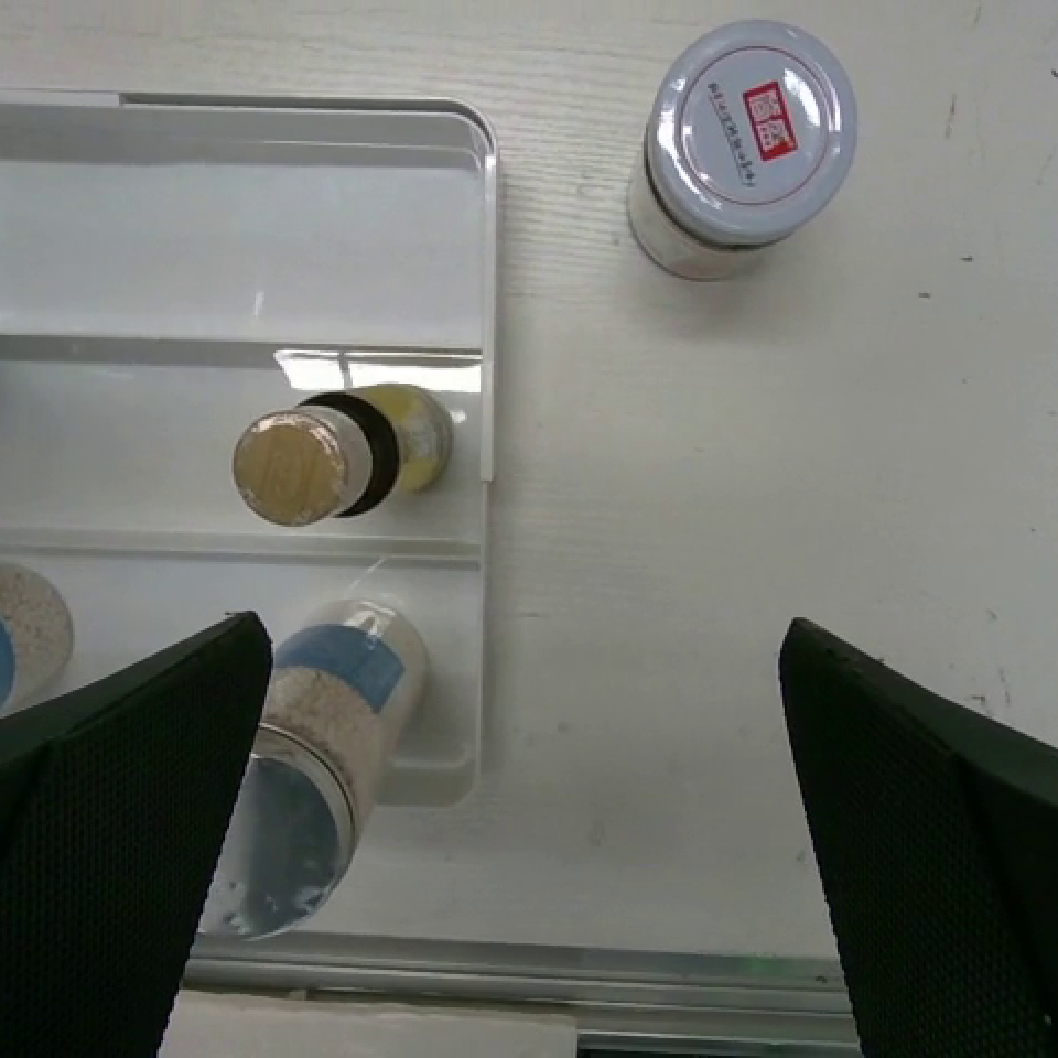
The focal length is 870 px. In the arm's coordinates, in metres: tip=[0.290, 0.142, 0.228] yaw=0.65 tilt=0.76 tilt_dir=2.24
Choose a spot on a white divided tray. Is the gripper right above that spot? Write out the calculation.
White divided tray: pixel (124, 276)
Spot straight below the gripper: (555, 515)
Offset right in the image ~ -0.174 m
Offset up in the image ~ 0.097 m
Image right, in the arm's axes = (cos(yaw), sin(yaw)) = (cos(0.65), sin(0.65)) = (0.796, 0.605)
Image up, in the arm's axes = (-sin(yaw), cos(yaw)) = (-0.605, 0.796)
Move = offset right * image right + offset up * image up = -0.174 * (0.796, 0.605) + 0.097 * (-0.605, 0.796) = (-0.197, -0.028) m
Target = tip + move = (0.290, 0.142) + (-0.197, -0.028) = (0.093, 0.114) m
Distance to move = sqrt((-0.197)**2 + (-0.028)**2) = 0.199 m
Lined up (within 0.02 m)? 0.199 >= 0.02, so no
